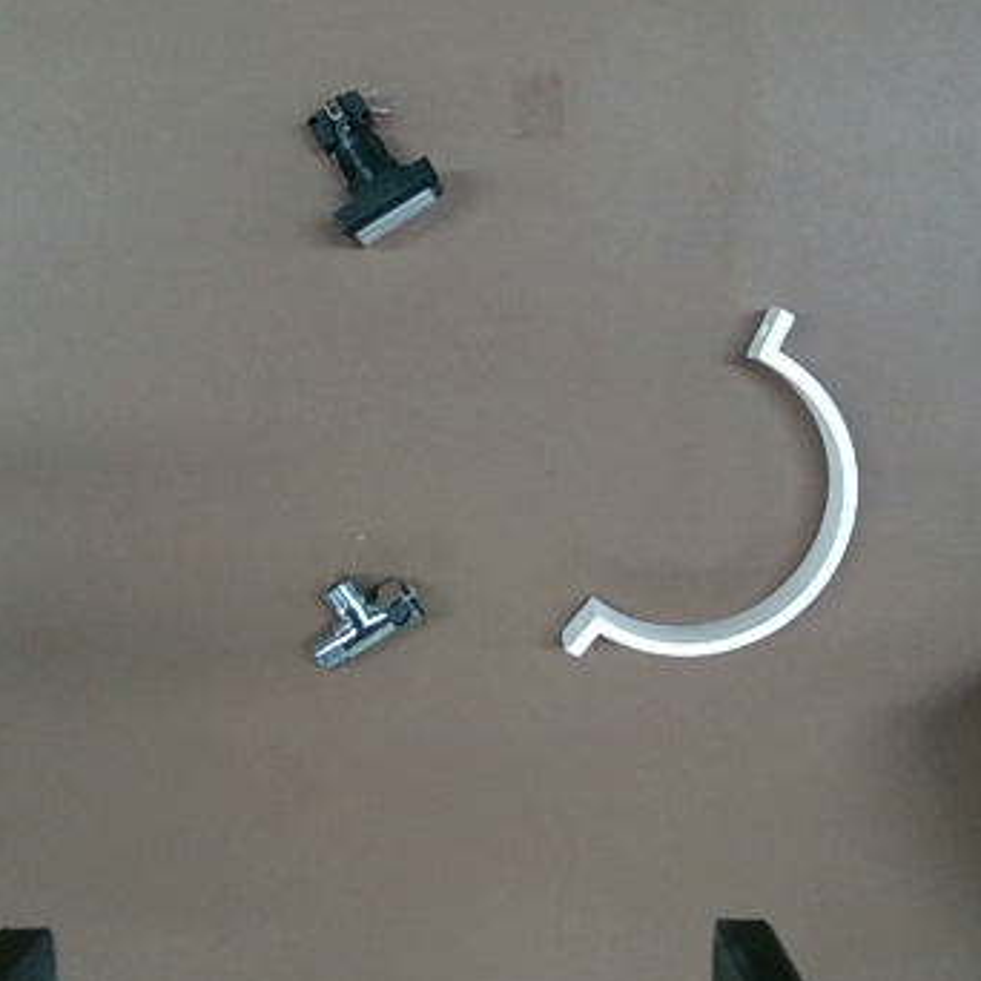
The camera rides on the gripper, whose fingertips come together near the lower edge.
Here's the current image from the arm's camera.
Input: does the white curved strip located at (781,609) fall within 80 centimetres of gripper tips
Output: Yes.
